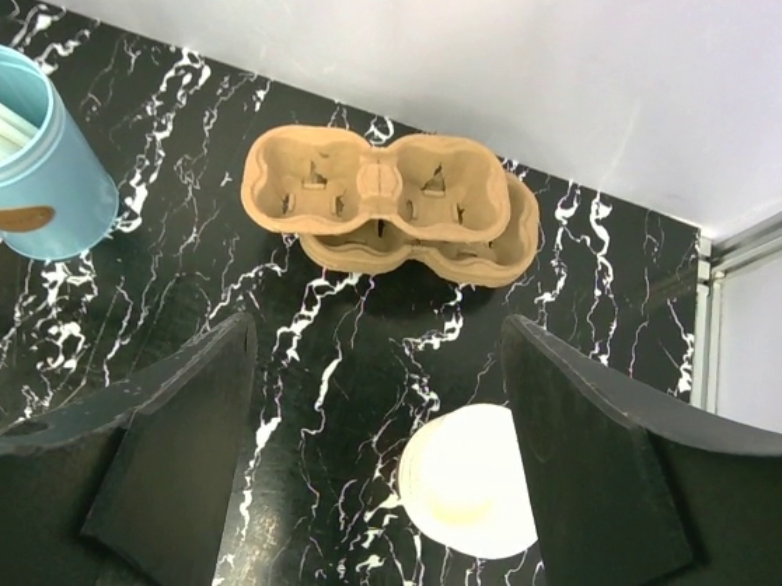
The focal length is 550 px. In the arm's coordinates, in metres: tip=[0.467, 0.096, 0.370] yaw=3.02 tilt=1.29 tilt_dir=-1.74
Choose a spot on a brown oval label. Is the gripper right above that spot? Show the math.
Brown oval label: at (18, 220)
Spot straight below the gripper: (316, 442)
Gap right in the picture ~ -0.237 m
Gap up in the picture ~ 0.148 m
Picture right, in the arm's axes = (cos(yaw), sin(yaw)) = (cos(3.02), sin(3.02)) = (-0.993, 0.121)
Picture up, in the arm's axes = (-sin(yaw), cos(yaw)) = (-0.121, -0.993)
Move = gap right * picture right + gap up * picture up = -0.237 * (-0.993, 0.121) + 0.148 * (-0.121, -0.993) = (0.217, -0.176) m
Goal = tip + move = (0.467, 0.096) + (0.217, -0.176) = (0.684, -0.080) m
Length of the move = sqrt(0.217**2 + (-0.176)**2) = 0.279 m
Lined up (within 0.02 m)? 0.279 >= 0.02, so no
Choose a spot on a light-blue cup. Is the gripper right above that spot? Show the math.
Light-blue cup: at (46, 199)
Spot straight below the gripper: (316, 442)
Gap right in the picture ~ -0.214 m
Gap up in the picture ~ 0.160 m
Picture right, in the arm's axes = (cos(yaw), sin(yaw)) = (cos(3.02), sin(3.02)) = (-0.993, 0.121)
Picture up, in the arm's axes = (-sin(yaw), cos(yaw)) = (-0.121, -0.993)
Move = gap right * picture right + gap up * picture up = -0.214 * (-0.993, 0.121) + 0.160 * (-0.121, -0.993) = (0.193, -0.185) m
Goal = tip + move = (0.467, 0.096) + (0.193, -0.185) = (0.660, -0.089) m
Length of the move = sqrt(0.193**2 + (-0.185)**2) = 0.267 m
Lined up (within 0.02 m)? 0.267 >= 0.02, so no
